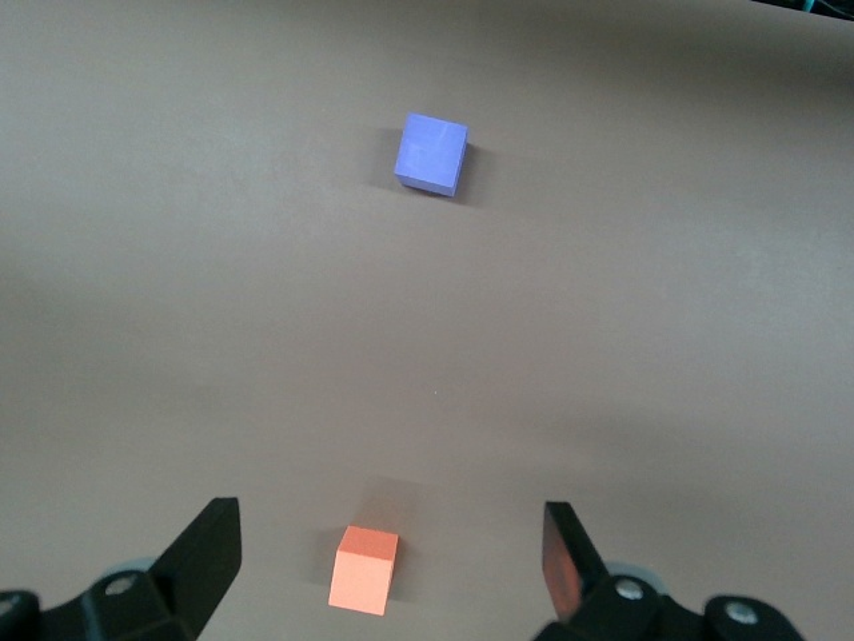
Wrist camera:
**Width of the sky-blue block near column 431, row 152 please. I need it in centimetres.**
6.0

**How wide should I open the fingers to get around the orange block near column 366, row 553, in centimetres?**
6.1

**Tell me the distance from the viewpoint to the orange block near column 366, row 553. I need it in centimetres.**
55.2

